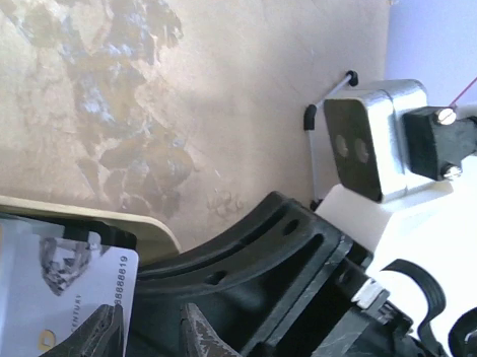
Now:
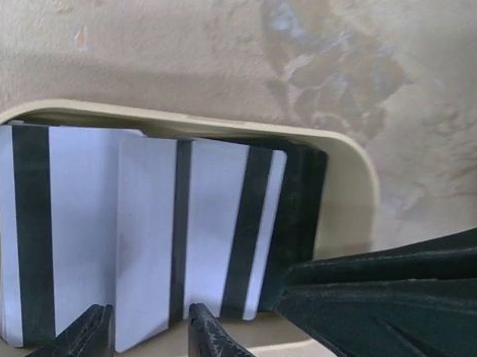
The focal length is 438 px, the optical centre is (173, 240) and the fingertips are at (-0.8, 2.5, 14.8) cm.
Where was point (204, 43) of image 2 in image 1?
[16, 114]
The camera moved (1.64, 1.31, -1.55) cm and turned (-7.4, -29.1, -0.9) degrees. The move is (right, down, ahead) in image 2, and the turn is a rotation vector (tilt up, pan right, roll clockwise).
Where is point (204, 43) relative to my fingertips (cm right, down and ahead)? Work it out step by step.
Same point in image 1: (16, 114)
Lens distortion: small
Corrected for the turn = (16, 114) rotated by (7.4, 29.1, 0.9) degrees = (246, 56)
Disparity in x = 246 − 204 = 42 px
Pixels from centre = 246 − 173 = 73 px
Depth = (focal length × move right − pixels from centre × move ahead) / disparity = (438 × 1.64 − 73 × (-1.55)) / 42 = (718.32 − (-113.15)) / 42 = 831.47 / 42 = 19.8 cm
Right of the camera = (x − centre x) × depth / focal length = (204 − 173) × 19.8 / 438 = 1.4 cm
Down from the camera = (y − centre y) × depth / focal length = (43 − 240) × 19.8 / 438 = -8.9 cm
Offset = (right, down, depth) − fingertips = (1.4, -8.9, 19.8) − (-0.8, 2.5, 14.8) = (2.2, -11.4, 5.0) cm
Is that point where the fingertips would close? no
